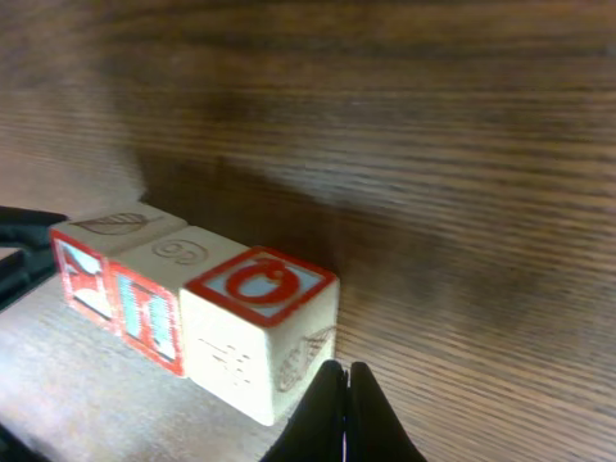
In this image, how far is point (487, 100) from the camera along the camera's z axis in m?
0.08

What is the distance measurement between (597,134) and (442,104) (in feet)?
0.10

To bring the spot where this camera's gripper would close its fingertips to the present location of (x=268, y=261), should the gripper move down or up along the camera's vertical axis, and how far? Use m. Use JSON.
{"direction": "up", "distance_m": 0.026}

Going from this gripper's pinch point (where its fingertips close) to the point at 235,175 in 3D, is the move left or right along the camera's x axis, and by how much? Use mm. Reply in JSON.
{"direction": "left", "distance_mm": 29}

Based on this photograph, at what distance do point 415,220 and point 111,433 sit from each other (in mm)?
254

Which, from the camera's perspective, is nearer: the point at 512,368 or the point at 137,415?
the point at 512,368

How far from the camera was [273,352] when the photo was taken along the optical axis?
0.309 ft

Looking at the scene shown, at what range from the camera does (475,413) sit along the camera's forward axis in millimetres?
103

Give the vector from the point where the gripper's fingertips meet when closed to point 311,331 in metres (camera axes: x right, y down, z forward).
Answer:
(-0.007, -0.009, 0.012)

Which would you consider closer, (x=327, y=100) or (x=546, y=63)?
(x=546, y=63)

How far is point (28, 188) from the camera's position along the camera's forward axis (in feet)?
0.70

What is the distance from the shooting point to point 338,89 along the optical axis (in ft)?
0.32

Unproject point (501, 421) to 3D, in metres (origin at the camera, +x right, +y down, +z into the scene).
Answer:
(0.048, 0.047, 0.099)

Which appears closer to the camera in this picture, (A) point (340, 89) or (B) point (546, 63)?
(B) point (546, 63)

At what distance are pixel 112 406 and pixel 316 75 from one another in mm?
231

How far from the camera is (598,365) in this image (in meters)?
0.08

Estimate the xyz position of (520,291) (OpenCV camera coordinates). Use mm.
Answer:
(46, 13, 86)

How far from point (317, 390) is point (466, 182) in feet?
0.17

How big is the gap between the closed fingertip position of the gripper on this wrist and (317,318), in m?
0.02

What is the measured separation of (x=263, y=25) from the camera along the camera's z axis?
0.339ft

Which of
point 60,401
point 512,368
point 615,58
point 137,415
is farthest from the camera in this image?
point 60,401

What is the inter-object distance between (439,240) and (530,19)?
0.154ft

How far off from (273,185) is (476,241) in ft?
0.19

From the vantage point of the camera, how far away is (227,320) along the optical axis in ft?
0.32

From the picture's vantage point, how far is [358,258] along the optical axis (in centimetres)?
10.9

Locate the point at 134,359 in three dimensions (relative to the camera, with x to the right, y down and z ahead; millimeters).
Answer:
(-83, 62, 208)

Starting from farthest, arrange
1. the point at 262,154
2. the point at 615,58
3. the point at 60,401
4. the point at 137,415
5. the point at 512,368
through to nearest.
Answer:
the point at 60,401
the point at 137,415
the point at 262,154
the point at 512,368
the point at 615,58
